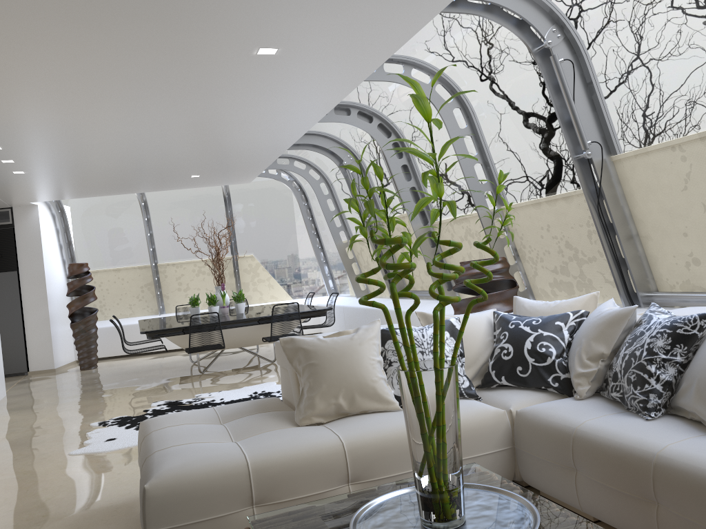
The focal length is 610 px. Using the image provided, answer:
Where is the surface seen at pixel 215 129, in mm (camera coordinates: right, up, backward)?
(-1479, 1449, -6573)

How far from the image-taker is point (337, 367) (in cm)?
334

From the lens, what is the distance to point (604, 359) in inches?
123

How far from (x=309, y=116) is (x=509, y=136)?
2061mm

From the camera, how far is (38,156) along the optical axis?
6.93 meters

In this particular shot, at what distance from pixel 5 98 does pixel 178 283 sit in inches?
292

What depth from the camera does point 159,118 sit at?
5908 millimetres

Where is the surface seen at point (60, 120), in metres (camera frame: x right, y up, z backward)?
(-2.70, 1.32, -5.63)

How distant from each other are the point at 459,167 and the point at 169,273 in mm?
7175

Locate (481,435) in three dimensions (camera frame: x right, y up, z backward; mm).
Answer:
(659, -879, -3135)

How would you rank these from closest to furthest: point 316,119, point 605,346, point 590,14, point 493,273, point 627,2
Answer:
point 605,346
point 627,2
point 590,14
point 493,273
point 316,119

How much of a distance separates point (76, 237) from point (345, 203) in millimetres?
5333

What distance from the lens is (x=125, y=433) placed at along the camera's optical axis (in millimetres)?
5462

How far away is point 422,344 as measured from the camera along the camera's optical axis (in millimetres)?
3523

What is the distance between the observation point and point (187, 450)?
9.64ft

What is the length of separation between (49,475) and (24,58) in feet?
9.65

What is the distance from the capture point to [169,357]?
433 inches

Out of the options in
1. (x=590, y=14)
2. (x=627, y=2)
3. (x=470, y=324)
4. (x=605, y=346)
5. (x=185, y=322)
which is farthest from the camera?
(x=185, y=322)

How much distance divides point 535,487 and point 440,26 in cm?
379

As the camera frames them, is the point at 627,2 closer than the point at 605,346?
No

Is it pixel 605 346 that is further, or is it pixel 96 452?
pixel 96 452

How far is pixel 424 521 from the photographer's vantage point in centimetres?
199

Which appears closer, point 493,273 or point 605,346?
point 605,346
